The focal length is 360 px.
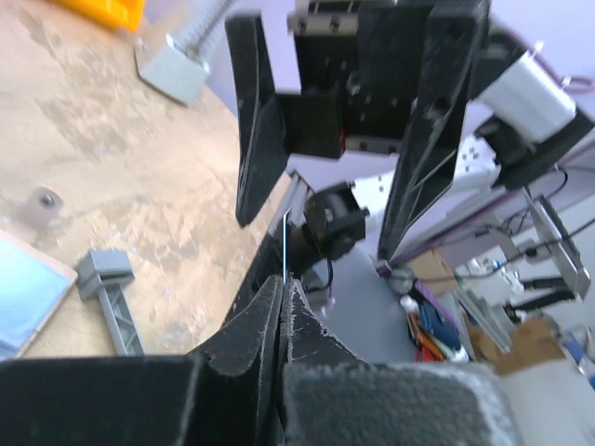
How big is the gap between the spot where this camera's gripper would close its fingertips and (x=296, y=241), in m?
0.371

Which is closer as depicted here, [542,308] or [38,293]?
[38,293]

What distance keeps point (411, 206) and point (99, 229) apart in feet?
0.959

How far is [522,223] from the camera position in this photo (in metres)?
0.827

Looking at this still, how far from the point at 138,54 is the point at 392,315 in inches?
26.71

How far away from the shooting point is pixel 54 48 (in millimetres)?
433

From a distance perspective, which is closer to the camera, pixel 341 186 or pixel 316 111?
pixel 316 111

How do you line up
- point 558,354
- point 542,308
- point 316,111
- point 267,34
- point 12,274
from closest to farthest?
point 316,111, point 12,274, point 267,34, point 542,308, point 558,354

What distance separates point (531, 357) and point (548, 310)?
363mm

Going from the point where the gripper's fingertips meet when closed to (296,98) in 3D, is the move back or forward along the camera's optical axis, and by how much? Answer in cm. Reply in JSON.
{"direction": "forward", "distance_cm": 8.4}

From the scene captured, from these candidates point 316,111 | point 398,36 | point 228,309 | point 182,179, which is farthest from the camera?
point 182,179

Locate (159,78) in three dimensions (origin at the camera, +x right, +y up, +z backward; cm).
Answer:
(-21.8, 22.4, -54.5)

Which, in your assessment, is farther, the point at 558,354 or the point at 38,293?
the point at 558,354

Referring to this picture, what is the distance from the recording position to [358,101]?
225mm

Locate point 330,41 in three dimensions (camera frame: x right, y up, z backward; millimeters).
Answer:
(16, 107, -208)

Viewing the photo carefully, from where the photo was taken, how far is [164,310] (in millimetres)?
350

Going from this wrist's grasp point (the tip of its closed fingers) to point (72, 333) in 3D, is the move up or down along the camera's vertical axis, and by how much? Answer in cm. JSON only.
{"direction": "down", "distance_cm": 5.8}

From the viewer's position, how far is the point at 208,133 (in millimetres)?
611

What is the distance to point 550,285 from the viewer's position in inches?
52.40

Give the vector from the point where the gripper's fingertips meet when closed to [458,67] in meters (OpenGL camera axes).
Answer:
(0.080, 0.098, -0.017)

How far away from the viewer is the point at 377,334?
67.1 cm

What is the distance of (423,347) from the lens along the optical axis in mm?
754

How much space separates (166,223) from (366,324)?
0.404 meters

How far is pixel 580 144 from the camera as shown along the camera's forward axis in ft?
2.116

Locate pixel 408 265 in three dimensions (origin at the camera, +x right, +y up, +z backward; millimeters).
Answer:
(253, -94, -871)

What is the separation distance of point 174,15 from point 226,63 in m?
0.158

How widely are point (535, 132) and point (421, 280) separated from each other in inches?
20.89
